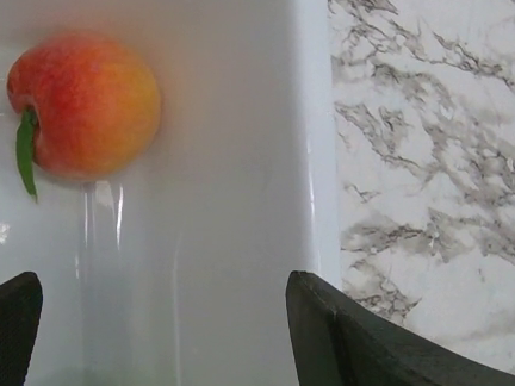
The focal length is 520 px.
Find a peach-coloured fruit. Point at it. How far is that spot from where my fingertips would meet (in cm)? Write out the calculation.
Where the fingertips would meet: at (162, 282), depth ≈ 14.9 cm
Peach-coloured fruit: at (84, 89), depth ≈ 23.0 cm
Forward = object depth - fingertip depth = 23.0 - 14.9 = 8.1 cm
Right of the fingertips ≈ -3.9 cm
Down from the fingertips ≈ -7.6 cm
Total distance = √(forward² + right² + down²) = √(8.1² + (-3.9)² + (-7.6)²) = 11.8 cm
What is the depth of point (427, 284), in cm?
40.1
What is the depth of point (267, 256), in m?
0.201
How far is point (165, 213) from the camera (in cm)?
27.9
